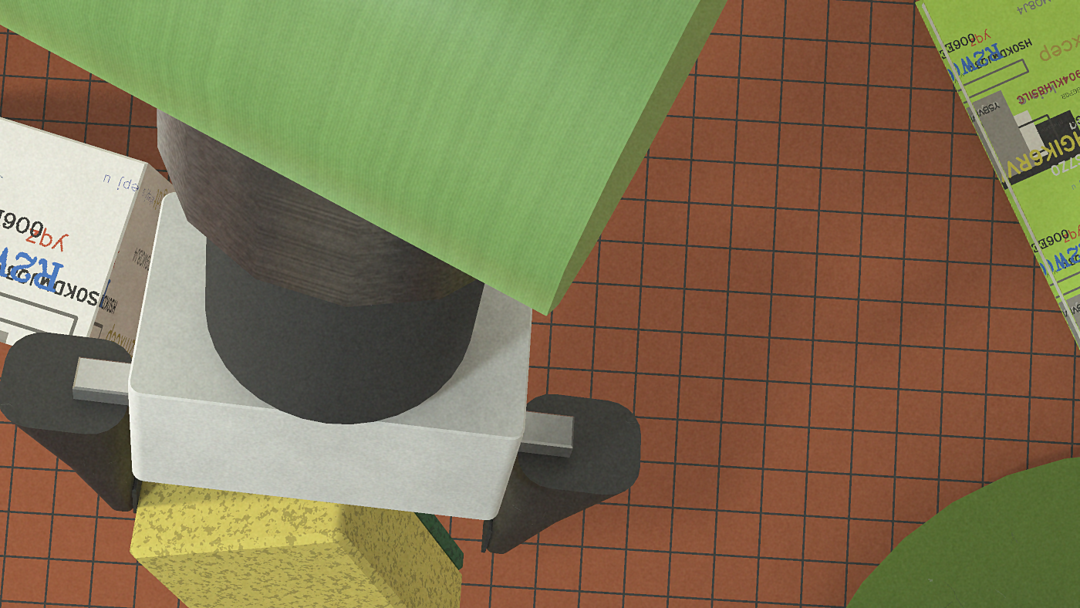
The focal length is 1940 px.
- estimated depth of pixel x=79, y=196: 0.63 m.
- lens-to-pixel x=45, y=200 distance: 0.63 m.
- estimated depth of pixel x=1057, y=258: 0.70 m.
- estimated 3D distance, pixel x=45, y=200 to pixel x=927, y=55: 0.32 m.
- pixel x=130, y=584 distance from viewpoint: 0.69 m.
